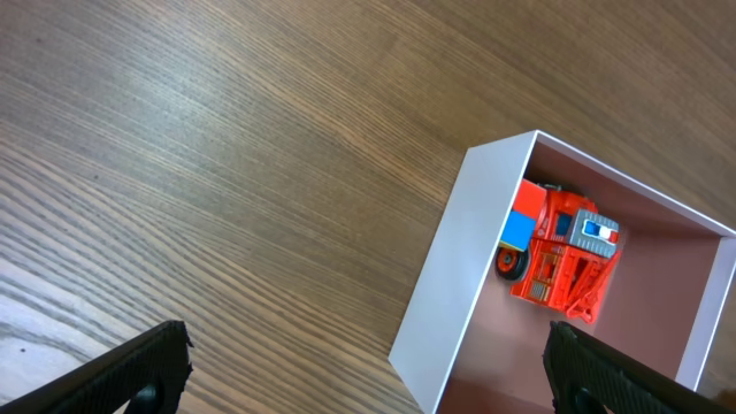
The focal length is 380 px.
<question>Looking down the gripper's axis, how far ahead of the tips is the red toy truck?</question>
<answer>The red toy truck is 15.4 centimetres ahead.</answer>
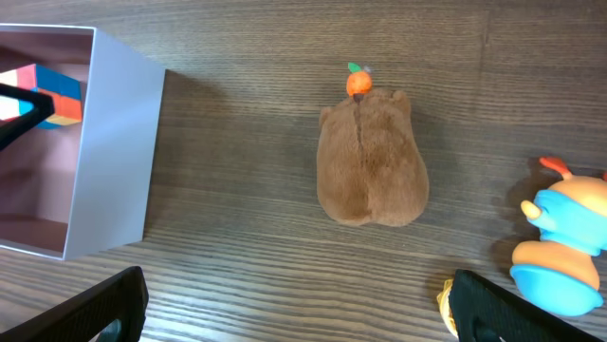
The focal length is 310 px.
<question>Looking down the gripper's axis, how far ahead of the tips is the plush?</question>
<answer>The plush is 11.3 centimetres ahead.</answer>
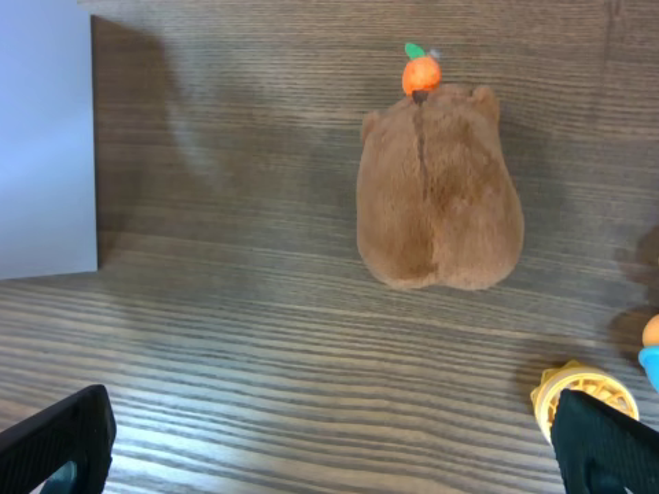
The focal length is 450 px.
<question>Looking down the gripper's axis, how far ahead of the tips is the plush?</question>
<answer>The plush is 11.3 centimetres ahead.</answer>
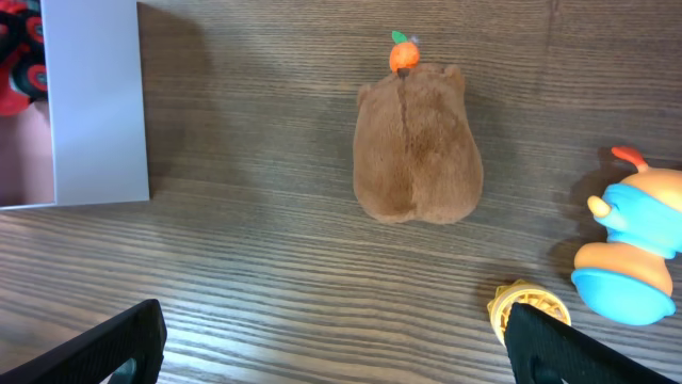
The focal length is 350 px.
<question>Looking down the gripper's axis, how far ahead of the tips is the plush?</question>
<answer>The plush is 11.3 centimetres ahead.</answer>
